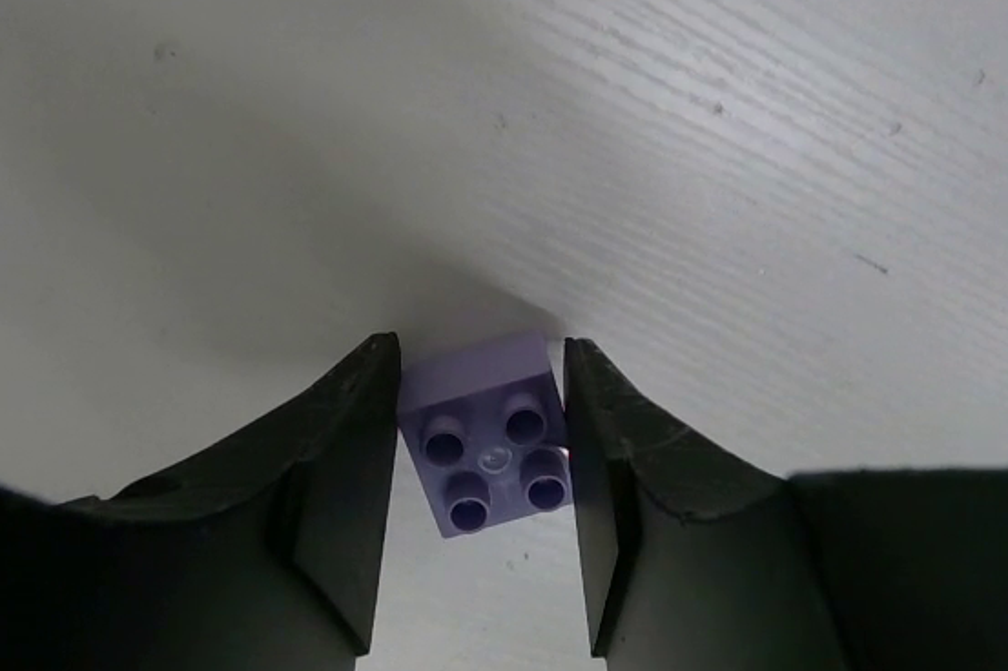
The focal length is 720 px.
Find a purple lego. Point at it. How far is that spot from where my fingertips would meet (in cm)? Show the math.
Where the fingertips would meet: at (480, 352), depth ≈ 14.9 cm
Purple lego: at (480, 411), depth ≈ 13.9 cm
Ahead = object depth − fingertip depth = 13.9 − 14.9 = -1.0 cm
Right of the fingertips ≈ 0.0 cm
Down from the fingertips ≈ 1.0 cm
Distance = √(ahead² + right² + down²) = √((-1.0)² + 0.0² + 1.0²) = 1.4 cm
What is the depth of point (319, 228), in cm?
14.1
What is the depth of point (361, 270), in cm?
14.5
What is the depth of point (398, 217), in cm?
14.2
